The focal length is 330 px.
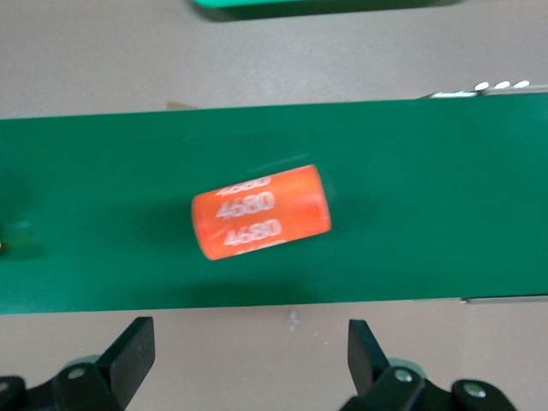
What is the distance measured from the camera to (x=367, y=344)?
12.3cm

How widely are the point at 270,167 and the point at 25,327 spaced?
31.3 cm

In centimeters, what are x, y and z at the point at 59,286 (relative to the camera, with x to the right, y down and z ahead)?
(-16.7, 6.1, 25.2)

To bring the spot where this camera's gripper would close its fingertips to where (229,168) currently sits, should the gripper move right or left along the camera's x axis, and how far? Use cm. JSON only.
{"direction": "left", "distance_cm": 2.2}

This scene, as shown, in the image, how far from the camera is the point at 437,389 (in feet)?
0.345

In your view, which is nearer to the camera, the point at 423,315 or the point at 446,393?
the point at 446,393

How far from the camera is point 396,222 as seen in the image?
9.54 inches

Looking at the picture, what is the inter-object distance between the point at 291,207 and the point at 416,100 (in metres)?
0.116

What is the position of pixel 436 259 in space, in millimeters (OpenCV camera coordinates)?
(120, 39, 248)

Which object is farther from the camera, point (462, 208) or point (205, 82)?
point (205, 82)

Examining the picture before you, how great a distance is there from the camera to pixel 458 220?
0.795 feet

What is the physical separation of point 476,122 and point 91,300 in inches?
12.30

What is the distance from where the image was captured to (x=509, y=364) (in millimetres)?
342

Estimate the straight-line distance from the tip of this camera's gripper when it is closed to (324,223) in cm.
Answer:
7.8

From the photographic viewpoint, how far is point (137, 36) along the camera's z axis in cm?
28.5

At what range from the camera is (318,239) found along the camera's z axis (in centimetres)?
24.5

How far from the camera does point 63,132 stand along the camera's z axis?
230 mm

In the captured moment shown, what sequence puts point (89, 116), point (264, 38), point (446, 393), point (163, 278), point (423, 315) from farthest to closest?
point (423, 315) → point (264, 38) → point (163, 278) → point (89, 116) → point (446, 393)

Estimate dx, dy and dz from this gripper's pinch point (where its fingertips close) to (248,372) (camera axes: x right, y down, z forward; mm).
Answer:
(-18, 113, 182)

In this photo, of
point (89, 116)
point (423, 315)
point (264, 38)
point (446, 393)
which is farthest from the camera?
point (423, 315)

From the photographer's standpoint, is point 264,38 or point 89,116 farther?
point 264,38

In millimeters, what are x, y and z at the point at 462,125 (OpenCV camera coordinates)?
(130, -57, 229)

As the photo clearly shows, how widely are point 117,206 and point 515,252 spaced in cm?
29.8

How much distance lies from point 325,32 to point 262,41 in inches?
2.17

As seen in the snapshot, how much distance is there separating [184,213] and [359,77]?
190 millimetres

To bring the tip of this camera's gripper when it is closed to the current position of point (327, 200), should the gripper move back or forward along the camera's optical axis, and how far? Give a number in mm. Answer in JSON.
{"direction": "forward", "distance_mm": 76}

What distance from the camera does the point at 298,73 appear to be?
0.290 meters
